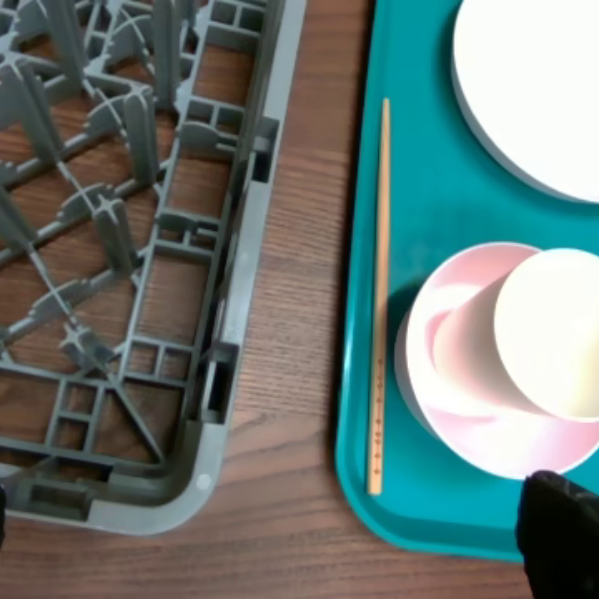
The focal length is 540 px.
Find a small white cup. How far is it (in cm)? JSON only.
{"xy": [544, 350], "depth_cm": 23.0}
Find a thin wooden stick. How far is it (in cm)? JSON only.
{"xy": [385, 132], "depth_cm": 33.6}
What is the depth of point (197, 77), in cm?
32.6
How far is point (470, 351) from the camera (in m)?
0.253
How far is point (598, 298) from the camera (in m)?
0.239
